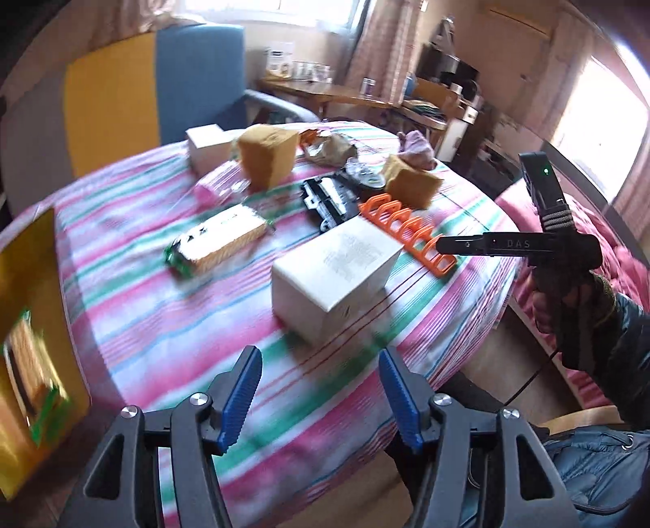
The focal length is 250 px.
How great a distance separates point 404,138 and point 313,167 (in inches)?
5.96

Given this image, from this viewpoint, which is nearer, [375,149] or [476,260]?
[476,260]

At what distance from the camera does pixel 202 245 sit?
0.661 ft

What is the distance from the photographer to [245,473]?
0.12 meters

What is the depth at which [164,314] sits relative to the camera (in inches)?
6.71

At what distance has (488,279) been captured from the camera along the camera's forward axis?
275 mm

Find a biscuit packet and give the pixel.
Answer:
[35, 386]

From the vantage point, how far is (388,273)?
20.5cm

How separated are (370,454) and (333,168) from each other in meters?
0.39

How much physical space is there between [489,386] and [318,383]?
0.87 m

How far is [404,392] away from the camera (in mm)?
82

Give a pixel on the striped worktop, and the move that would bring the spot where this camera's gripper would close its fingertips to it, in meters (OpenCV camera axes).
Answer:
(142, 317), offset (-0.143, -0.008, 0.033)

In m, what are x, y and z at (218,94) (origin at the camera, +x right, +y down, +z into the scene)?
(-0.387, -0.729, 0.695)

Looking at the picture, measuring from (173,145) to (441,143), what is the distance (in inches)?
79.72

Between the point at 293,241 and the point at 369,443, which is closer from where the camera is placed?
the point at 369,443

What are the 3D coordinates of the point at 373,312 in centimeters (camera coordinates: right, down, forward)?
(4.5, 2.4, 20.6)

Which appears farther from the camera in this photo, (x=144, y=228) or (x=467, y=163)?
(x=467, y=163)

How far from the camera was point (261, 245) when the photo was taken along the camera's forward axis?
236 mm

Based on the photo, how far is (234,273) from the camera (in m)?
0.21
